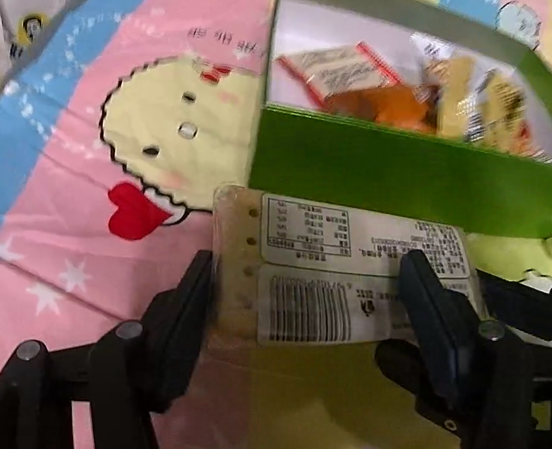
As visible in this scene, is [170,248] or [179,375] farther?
[170,248]

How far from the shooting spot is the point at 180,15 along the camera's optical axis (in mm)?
278

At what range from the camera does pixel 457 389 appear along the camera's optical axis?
0.226 feet

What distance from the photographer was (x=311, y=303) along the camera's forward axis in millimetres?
111

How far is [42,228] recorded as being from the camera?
0.149 meters

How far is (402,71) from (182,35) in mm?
203

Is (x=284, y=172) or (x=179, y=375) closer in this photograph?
(x=179, y=375)

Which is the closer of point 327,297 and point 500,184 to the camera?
point 327,297

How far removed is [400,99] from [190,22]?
0.650ft

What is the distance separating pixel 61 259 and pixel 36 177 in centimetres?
5.2

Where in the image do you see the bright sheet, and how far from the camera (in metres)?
[74,109], 0.193 metres

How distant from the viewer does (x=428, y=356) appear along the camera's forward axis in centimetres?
8.5

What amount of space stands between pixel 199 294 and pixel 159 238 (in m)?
0.075

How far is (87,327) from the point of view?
0.135 m

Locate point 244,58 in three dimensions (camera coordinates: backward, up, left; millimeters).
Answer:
(-268, 129, 27)

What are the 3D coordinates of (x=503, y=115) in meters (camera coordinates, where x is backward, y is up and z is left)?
(-0.174, 0.059, -0.130)

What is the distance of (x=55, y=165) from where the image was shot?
6.70 inches

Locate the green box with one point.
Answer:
(434, 169)

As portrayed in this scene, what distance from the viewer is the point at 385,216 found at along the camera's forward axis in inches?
5.35
